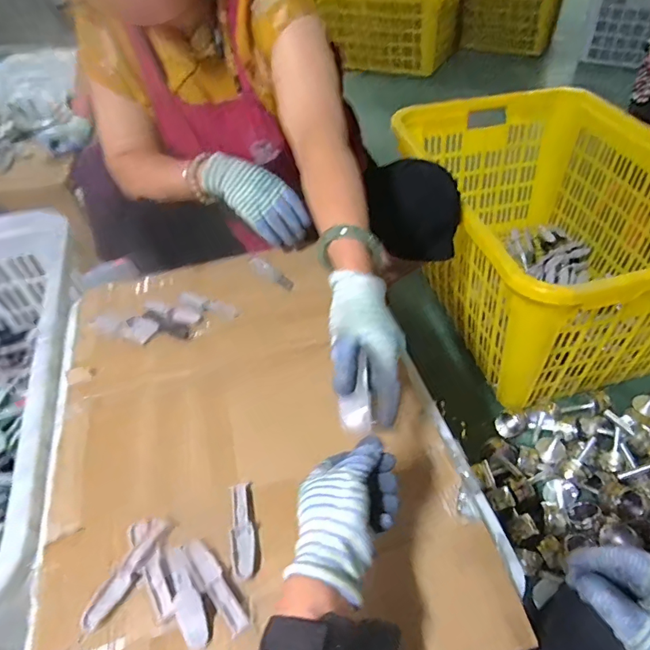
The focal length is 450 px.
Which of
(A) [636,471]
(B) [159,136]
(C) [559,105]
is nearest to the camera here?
(A) [636,471]

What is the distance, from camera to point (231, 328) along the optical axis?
2.224ft

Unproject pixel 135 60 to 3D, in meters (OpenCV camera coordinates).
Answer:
(-0.288, -0.407, 0.831)

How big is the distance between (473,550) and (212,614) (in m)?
0.25

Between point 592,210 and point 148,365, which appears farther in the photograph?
point 592,210

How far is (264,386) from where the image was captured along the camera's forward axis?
1.919 feet

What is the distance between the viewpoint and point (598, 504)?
750 mm

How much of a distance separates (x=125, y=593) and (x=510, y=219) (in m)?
1.56

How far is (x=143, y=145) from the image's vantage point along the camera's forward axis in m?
0.88

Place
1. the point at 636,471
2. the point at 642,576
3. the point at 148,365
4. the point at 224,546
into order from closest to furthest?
the point at 642,576, the point at 224,546, the point at 148,365, the point at 636,471

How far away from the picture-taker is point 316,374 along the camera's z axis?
1.888ft

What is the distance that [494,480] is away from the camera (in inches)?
32.59

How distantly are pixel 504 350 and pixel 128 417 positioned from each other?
2.293 ft

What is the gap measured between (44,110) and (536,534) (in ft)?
6.14

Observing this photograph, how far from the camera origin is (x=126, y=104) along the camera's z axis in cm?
85.3

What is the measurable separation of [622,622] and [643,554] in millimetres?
57

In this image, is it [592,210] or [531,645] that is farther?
[592,210]

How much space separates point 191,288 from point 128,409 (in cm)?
23.5

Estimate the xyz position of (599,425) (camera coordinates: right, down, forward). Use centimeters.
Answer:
(60.5, 22.1, 90.3)

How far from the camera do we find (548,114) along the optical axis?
53.31 inches

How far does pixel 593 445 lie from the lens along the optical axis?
83.2 centimetres

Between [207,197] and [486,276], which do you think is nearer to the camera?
[207,197]

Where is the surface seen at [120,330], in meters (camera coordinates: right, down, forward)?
(-0.289, 0.014, 0.708)
